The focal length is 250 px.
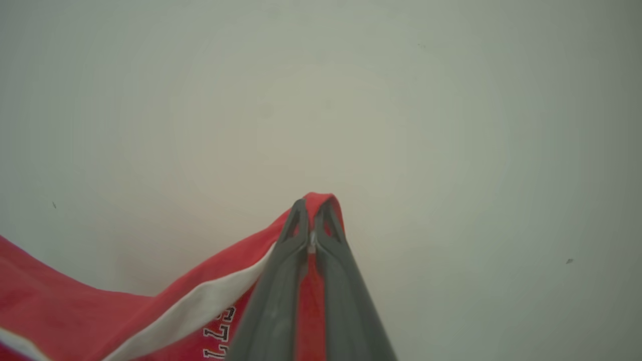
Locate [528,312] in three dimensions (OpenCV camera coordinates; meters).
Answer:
(0.208, 0.115, 0.240)

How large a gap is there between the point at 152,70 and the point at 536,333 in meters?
0.477

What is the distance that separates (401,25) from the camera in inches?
9.43

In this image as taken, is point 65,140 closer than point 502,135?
No

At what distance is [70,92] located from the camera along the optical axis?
0.259m

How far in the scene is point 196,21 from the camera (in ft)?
0.766

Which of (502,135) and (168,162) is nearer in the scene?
(502,135)

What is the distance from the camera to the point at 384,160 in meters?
0.228

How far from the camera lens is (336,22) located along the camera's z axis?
0.244m

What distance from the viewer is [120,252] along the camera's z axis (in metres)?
0.299

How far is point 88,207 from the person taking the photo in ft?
0.952

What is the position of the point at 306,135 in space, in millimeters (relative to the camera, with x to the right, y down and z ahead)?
(-16, -61, 232)

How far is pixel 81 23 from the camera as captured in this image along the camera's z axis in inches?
10.26

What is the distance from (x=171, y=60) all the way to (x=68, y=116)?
15.2 cm

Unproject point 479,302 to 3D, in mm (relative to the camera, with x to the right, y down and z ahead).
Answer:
(160, 105, 245)

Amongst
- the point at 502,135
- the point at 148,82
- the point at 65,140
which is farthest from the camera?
the point at 65,140

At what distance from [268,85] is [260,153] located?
0.209 feet

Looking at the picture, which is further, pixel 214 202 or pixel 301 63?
pixel 214 202

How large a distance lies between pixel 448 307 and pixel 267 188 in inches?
8.83

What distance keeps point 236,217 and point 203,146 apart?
8.0 centimetres

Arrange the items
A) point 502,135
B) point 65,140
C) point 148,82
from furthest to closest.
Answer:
point 65,140, point 148,82, point 502,135

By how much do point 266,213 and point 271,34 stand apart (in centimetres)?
18.3

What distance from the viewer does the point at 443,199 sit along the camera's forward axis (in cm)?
22.7
